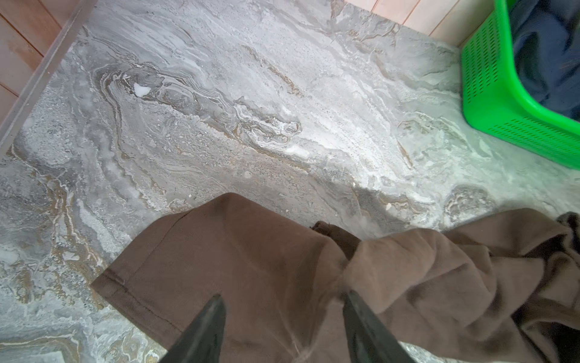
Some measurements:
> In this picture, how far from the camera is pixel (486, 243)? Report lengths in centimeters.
about 31.6 centimeters
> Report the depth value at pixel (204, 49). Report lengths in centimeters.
about 31.0 centimeters
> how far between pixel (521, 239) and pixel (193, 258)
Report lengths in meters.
about 0.478 meters
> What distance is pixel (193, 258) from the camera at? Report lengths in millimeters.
about 234 millimeters
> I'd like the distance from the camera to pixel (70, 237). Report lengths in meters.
about 0.221 meters
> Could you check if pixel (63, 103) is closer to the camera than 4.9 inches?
no
